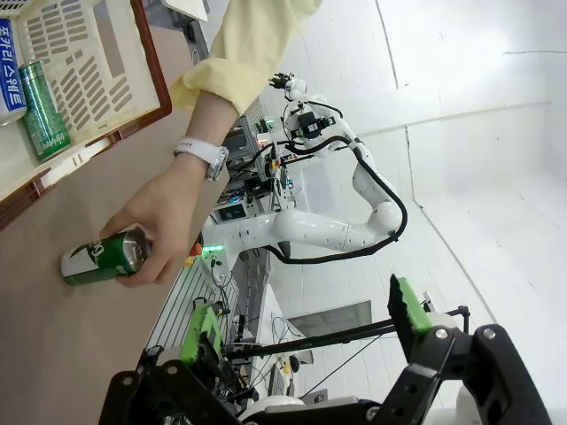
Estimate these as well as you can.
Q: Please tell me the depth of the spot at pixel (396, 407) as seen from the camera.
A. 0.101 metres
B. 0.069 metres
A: B
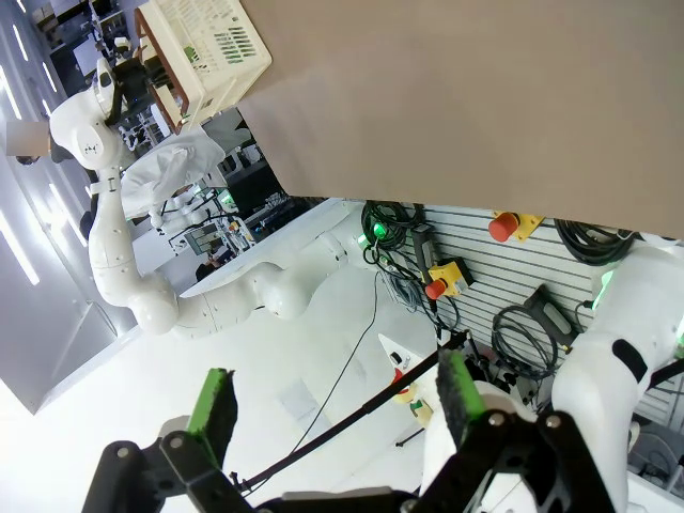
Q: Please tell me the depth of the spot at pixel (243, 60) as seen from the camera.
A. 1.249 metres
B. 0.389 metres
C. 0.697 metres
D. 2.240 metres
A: C
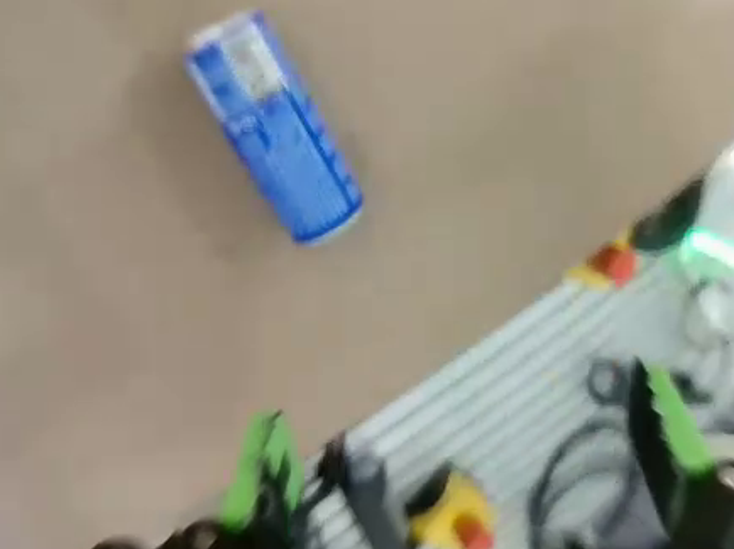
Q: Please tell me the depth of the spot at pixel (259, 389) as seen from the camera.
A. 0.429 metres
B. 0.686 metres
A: A
